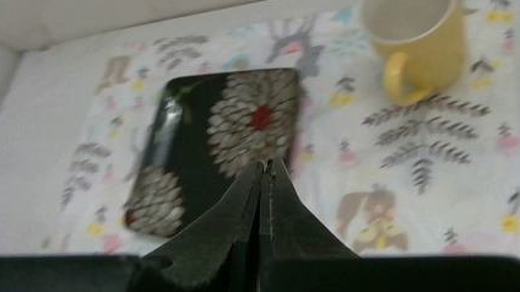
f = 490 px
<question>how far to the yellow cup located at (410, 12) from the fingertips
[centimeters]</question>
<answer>31.0 centimeters</answer>
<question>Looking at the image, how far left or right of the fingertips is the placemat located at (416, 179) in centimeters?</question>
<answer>12.1 centimeters right</answer>
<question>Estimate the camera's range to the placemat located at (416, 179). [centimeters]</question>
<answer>41.9 centimeters</answer>
